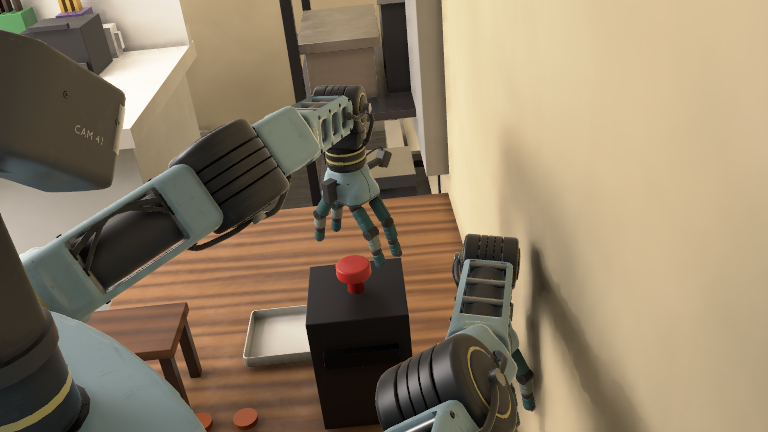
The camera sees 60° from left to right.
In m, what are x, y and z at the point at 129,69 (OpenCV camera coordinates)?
(-1.025, -0.590, 2.688)

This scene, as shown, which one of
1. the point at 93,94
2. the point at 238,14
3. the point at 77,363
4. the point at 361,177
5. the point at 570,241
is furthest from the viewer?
the point at 238,14

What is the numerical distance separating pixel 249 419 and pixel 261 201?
651 mm

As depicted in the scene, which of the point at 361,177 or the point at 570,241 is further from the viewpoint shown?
the point at 361,177

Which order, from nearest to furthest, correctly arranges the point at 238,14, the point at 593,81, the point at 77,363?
1. the point at 77,363
2. the point at 593,81
3. the point at 238,14

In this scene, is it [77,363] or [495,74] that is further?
[495,74]

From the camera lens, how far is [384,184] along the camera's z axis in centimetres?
242.8

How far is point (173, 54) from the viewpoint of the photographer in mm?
2826

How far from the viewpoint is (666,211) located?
435mm

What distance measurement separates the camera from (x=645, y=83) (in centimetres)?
44.7

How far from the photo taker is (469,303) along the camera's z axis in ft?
2.334

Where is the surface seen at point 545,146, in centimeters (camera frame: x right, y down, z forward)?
(17.6, -7.6, 72.8)

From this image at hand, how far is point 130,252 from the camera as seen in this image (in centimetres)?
61.5

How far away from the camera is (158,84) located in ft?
8.139

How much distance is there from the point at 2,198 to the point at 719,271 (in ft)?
8.096

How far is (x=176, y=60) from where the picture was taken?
107.95 inches

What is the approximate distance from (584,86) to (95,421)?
45.3 cm

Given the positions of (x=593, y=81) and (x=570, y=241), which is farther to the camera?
(x=570, y=241)

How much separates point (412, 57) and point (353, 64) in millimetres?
214

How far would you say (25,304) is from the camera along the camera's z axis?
367 millimetres

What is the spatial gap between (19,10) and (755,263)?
306.2cm

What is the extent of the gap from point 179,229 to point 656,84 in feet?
1.415

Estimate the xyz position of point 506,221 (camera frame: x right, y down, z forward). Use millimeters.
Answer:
(184, 8, 1004)
